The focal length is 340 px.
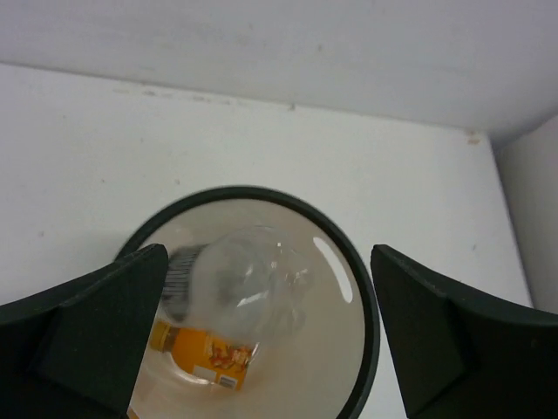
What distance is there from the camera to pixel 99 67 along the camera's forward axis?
489mm

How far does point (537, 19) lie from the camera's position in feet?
1.470

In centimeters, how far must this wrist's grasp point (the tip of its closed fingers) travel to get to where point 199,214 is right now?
11.9

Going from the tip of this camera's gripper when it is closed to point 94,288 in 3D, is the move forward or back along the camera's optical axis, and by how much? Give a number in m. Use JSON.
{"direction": "back", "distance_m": 0.054}

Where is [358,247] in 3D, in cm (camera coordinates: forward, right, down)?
(54.6, 12.4, 5.3)

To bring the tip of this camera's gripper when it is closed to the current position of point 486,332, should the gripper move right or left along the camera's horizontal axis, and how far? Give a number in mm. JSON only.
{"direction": "right", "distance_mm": 46}

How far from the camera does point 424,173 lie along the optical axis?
63.3cm

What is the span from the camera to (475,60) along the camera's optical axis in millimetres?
513

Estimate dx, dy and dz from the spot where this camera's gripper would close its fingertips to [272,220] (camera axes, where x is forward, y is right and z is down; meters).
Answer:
(0.134, -0.001, -0.011)

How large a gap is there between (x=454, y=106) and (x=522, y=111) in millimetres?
144

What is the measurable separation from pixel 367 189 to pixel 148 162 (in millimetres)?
353

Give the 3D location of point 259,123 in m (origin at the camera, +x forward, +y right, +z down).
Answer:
(0.563, -0.036, -0.150)

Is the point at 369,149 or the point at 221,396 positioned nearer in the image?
the point at 221,396

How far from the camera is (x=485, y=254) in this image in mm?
617

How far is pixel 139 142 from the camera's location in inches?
19.40

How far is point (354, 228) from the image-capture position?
55.4cm

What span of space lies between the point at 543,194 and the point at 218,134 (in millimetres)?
615

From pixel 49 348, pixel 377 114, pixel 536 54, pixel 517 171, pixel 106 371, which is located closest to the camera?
pixel 49 348

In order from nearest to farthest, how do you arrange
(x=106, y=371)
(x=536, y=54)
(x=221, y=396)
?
(x=106, y=371)
(x=221, y=396)
(x=536, y=54)

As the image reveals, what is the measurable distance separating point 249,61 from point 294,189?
0.201m

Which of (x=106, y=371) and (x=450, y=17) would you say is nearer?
(x=106, y=371)

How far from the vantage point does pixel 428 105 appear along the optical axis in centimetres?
61.5

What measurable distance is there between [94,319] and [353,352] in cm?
20.8

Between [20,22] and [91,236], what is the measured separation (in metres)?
0.276

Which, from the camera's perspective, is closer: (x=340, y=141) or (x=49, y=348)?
(x=49, y=348)

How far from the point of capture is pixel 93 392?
0.094 meters

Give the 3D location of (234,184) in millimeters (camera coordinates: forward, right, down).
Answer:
(517, -71, -45)
